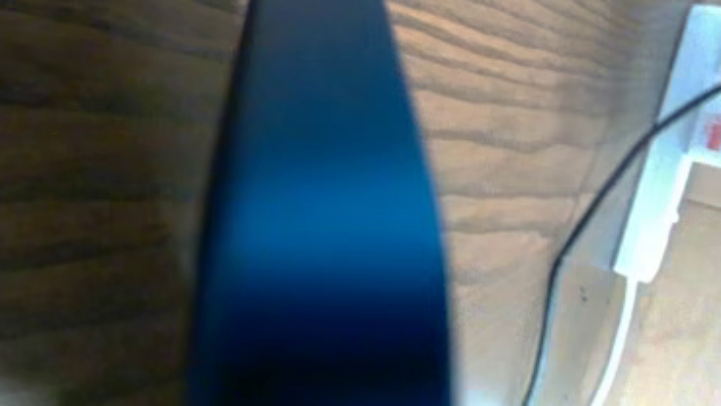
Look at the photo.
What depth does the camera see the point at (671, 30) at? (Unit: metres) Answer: 0.430 metres
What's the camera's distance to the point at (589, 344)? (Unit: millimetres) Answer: 528 millimetres
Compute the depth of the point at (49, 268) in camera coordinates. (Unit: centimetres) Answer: 8.7 centimetres
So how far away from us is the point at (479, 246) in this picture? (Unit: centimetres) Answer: 23.9 centimetres
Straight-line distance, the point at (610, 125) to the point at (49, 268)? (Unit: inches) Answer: 13.1 inches
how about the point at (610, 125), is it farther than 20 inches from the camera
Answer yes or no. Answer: no
